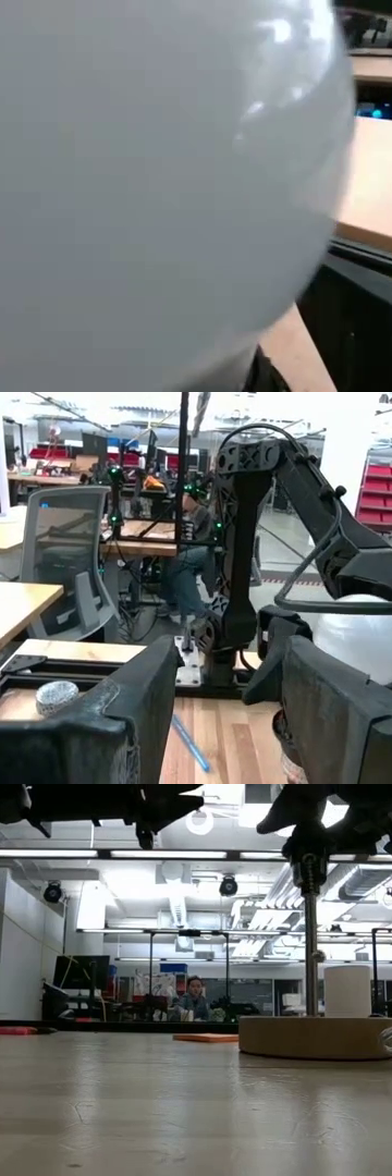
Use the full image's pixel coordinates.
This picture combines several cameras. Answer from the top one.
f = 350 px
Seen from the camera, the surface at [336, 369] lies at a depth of 9 centimetres.
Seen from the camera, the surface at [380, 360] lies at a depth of 7 centimetres.
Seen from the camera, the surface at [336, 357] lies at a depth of 9 centimetres.
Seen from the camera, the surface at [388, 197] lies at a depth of 70 centimetres.
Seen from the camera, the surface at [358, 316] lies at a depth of 8 centimetres.
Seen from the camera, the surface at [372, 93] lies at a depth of 279 centimetres.
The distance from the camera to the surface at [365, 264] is 47 centimetres.
